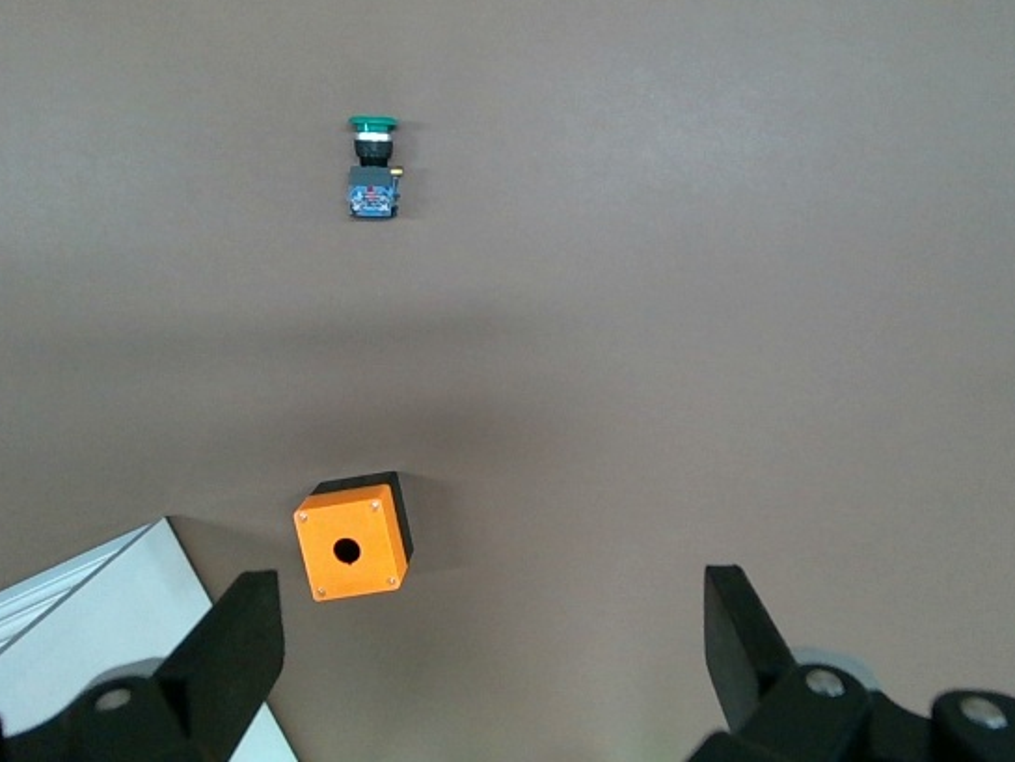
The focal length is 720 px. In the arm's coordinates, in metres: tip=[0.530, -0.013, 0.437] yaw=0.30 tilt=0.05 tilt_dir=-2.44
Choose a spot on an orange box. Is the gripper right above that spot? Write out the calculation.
Orange box: pixel (352, 524)
Where the gripper would land: (545, 317)
Gap right in the picture ≈ -0.153 m
Gap up in the picture ≈ -0.157 m
Picture right, in the arm's axes = (cos(yaw), sin(yaw)) = (cos(0.30), sin(0.30)) = (0.955, 0.296)
Picture up, in the arm's axes = (-sin(yaw), cos(yaw)) = (-0.296, 0.955)
Move = gap right × picture right + gap up × picture up = -0.153 × (0.955, 0.296) + (-0.157) × (-0.296, 0.955) = (-0.100, -0.195) m
Target = tip + move = (0.530, -0.013) + (-0.100, -0.195) = (0.430, -0.208) m
Distance to move = √((-0.100)² + (-0.195)²) = 0.219 m
Lined up (within 0.02 m)? 0.219 ≥ 0.02, so no
